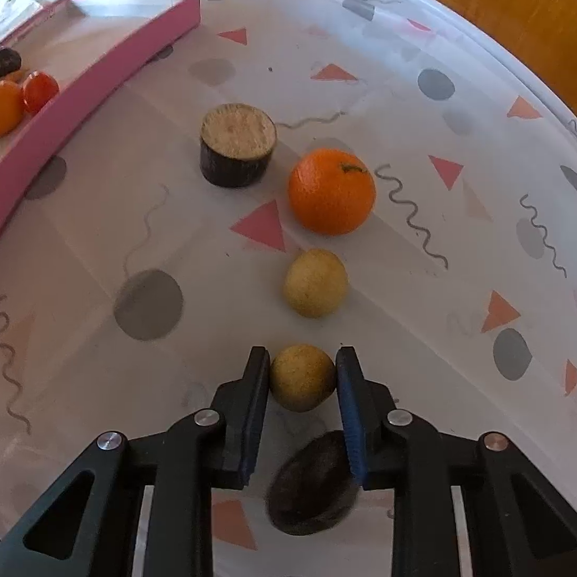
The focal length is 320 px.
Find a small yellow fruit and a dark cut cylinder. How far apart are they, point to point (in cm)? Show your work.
Small yellow fruit: pixel (315, 285), depth: about 12.4 cm
Dark cut cylinder: pixel (236, 134), depth: about 13.5 cm
Offset in the image plane: about 7.6 cm
Depth offset = 13.5 - 12.4 = 1.1 cm
Distance = sqrt(offset in the image plane^2 + depth offset^2) = sqrt(7.6^2 + 1.1^2) = 7.7 cm
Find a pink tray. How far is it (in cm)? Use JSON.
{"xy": [93, 39], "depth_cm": 17.6}
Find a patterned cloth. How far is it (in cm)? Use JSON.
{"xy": [514, 297], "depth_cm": 16.3}
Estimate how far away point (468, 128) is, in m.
0.204
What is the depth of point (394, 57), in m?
0.211
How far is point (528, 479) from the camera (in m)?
0.048
